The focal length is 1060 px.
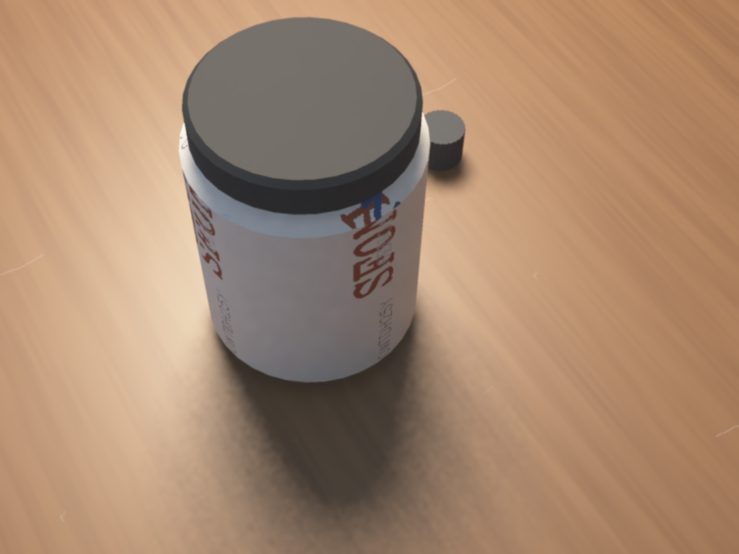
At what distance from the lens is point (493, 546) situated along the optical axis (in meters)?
0.351

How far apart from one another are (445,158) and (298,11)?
12.0 centimetres

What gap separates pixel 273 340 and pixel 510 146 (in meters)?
0.155

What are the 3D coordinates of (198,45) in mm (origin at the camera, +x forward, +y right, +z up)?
(490, -79, 107)

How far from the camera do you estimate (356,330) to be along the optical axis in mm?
359

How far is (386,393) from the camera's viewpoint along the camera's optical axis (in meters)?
0.384

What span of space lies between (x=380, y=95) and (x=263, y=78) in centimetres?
3.6

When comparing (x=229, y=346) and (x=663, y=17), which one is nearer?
(x=229, y=346)

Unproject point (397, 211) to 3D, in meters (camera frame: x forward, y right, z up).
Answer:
(0.321, 0.008, 0.020)

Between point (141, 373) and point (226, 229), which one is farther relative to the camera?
point (141, 373)

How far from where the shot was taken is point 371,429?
37.6 centimetres

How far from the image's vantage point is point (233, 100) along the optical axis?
31.6 centimetres

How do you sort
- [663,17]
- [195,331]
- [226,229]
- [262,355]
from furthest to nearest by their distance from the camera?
[663,17]
[195,331]
[262,355]
[226,229]

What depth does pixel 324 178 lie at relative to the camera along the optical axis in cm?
29.9

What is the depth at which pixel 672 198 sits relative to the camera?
0.440m

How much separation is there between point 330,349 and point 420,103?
0.094 meters

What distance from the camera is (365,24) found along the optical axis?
0.500m

